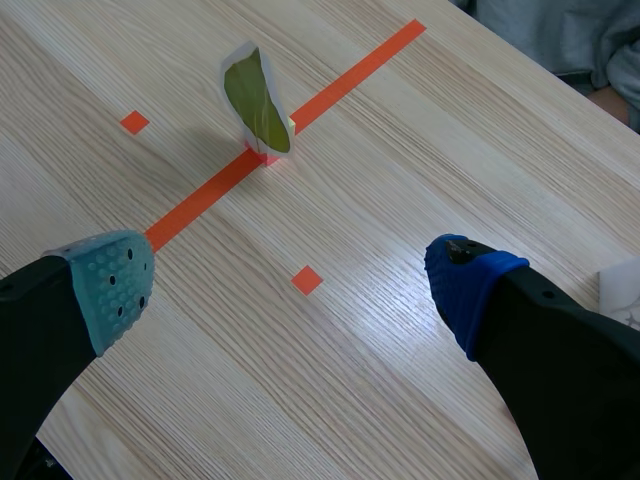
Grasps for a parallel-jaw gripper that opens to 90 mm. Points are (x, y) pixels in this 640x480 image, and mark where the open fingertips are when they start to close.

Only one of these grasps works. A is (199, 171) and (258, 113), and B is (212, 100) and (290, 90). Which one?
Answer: B

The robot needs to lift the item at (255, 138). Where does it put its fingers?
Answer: [[232, 123], [287, 72]]

